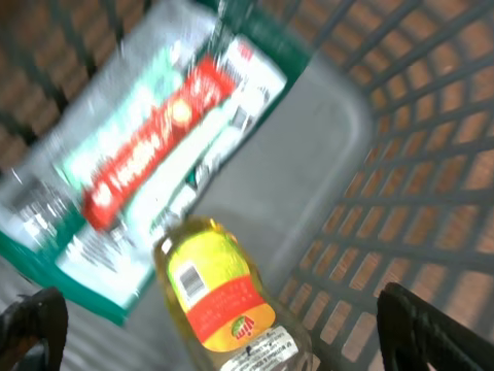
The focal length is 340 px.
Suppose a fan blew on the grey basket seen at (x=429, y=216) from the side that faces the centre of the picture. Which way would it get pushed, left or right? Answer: Right.
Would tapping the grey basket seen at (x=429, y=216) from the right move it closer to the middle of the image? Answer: Yes.
